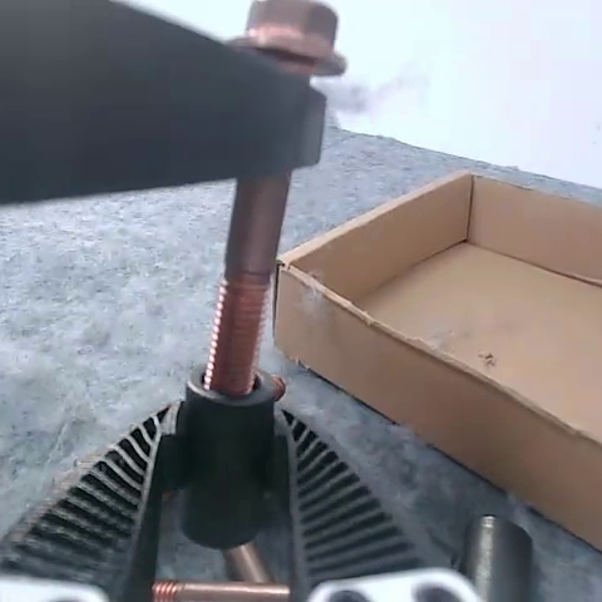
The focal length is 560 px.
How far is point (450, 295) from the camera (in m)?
0.280
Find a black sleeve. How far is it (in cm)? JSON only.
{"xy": [226, 470], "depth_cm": 11.2}
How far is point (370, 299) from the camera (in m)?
0.278
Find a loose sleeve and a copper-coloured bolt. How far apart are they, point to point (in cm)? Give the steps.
Loose sleeve: pixel (494, 552), depth ≈ 16.1 cm
Copper-coloured bolt: pixel (247, 264), depth ≈ 10.6 cm
Gap in the image plane ≈ 10.4 cm
Depth gap = 16.1 - 10.6 = 5.5 cm
Straight-line distance = sqrt(gap in the image plane^2 + depth gap^2) = sqrt(10.4^2 + 5.5^2) = 11.8 cm
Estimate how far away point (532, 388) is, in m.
0.225
